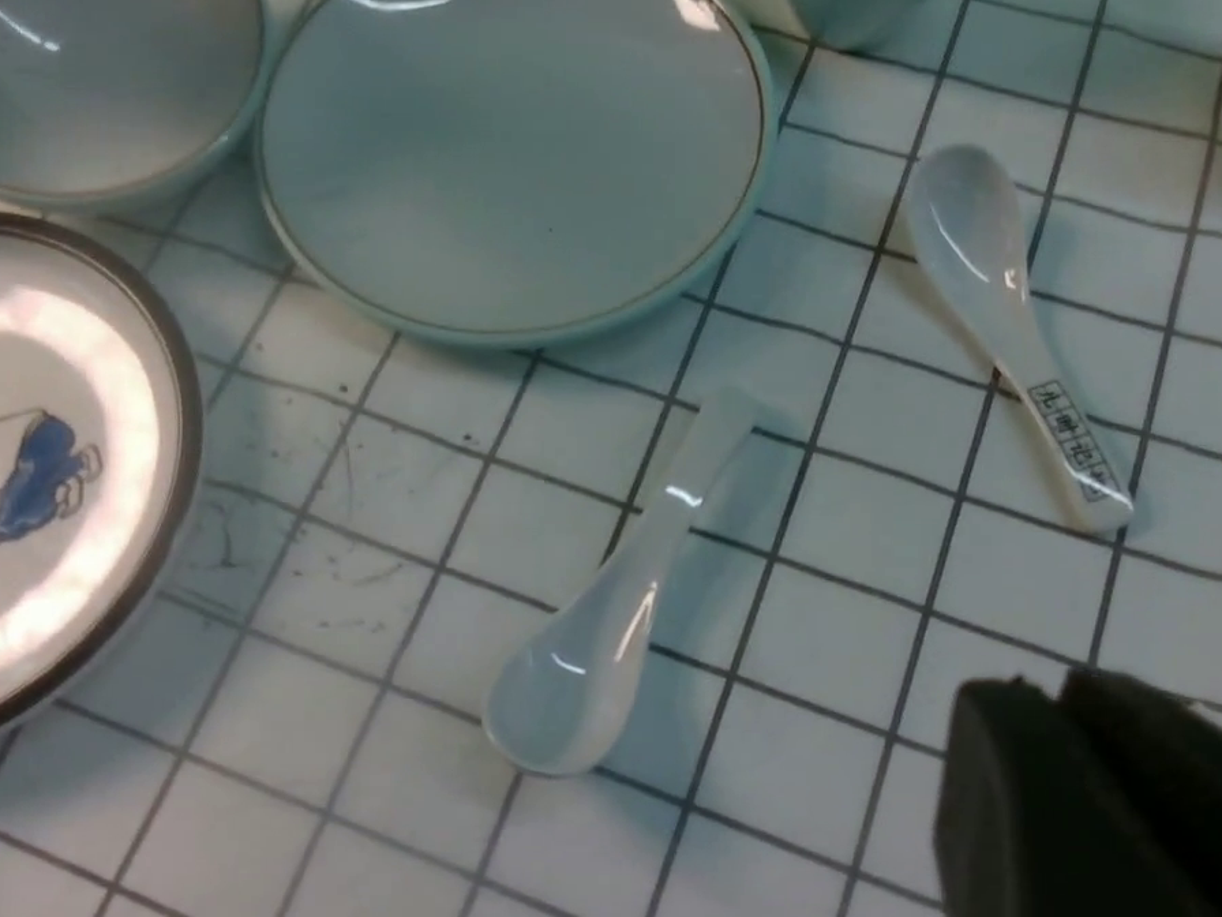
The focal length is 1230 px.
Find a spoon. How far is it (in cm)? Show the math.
Pixel: (621, 602)
Opposite edges: (525, 769), (726, 391)
Span in the image = √((726 - 525)² + (769 - 391)²) = 428 px
Physical span ≈ 13.6 cm
Depth = focal length × physical span / span in the image = 1230 × 13.6 / 428 = 39.1 cm
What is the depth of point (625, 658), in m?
0.371
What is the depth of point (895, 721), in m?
0.363
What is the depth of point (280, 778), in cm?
36.4
